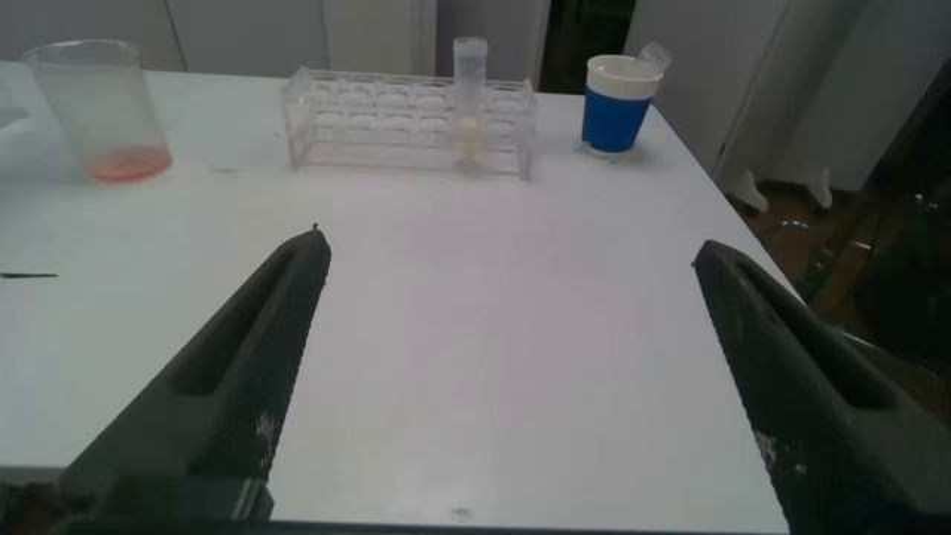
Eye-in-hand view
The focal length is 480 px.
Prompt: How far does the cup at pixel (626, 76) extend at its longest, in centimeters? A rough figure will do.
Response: 10 centimeters.

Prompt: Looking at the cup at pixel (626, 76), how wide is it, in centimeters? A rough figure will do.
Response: 6 centimeters.

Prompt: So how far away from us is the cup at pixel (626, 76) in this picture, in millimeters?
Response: 511 millimeters.

